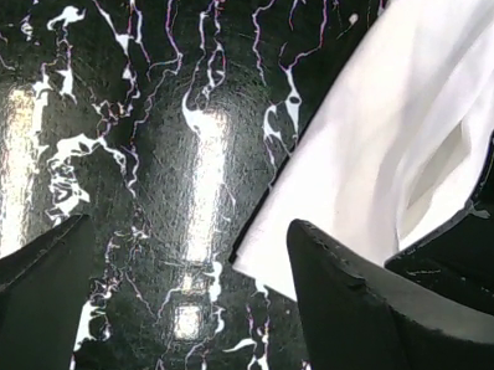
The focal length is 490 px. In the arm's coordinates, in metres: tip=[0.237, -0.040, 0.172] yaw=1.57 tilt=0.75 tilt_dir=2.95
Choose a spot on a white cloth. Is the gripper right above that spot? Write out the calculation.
White cloth: pixel (386, 164)
Spot straight below the gripper: (148, 165)
Error right in the image ≈ 0.158 m
Error up in the image ≈ 0.001 m
Image right, in the arm's axes = (cos(yaw), sin(yaw)) = (cos(1.57), sin(1.57)) = (0.001, 1.000)
Image up, in the arm's axes = (-sin(yaw), cos(yaw)) = (-1.000, 0.001)
Move = error right × image right + error up × image up = 0.158 × (0.001, 1.000) + 0.001 × (-1.000, 0.001) = (-0.001, 0.158) m
New position = tip + move = (0.237, -0.040) + (-0.001, 0.158) = (0.236, 0.118) m
Length of the move = √((-0.001)² + 0.158²) = 0.158 m
Lined up (within 0.02 m)? 0.158 ≥ 0.02, so no
